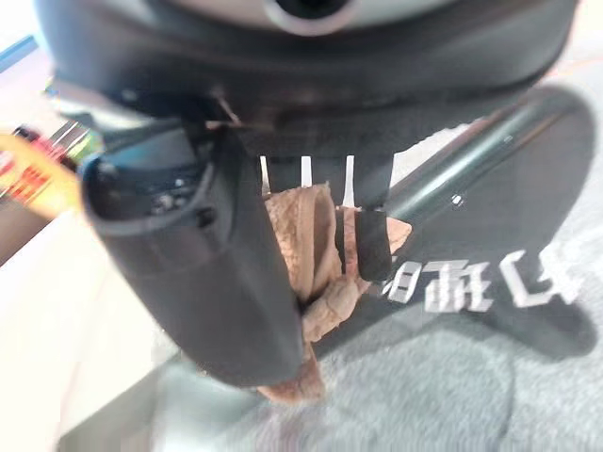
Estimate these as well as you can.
Need depth of the surface at column 563, row 204 from the camera. Answer in inches. A rough figure will do. Digits only. 5
Check whether the distance from the camera to the surface at column 226, row 51 exceeds 0.9 in. (Y/N) Y
Which one is more distant from the lens: the surface at column 480, row 412 or the surface at column 424, row 343? surface at column 424, row 343
How far does the surface at column 480, row 412 sit from the surface at column 301, row 343, in inches? A rough figure will do. Digits only. 4
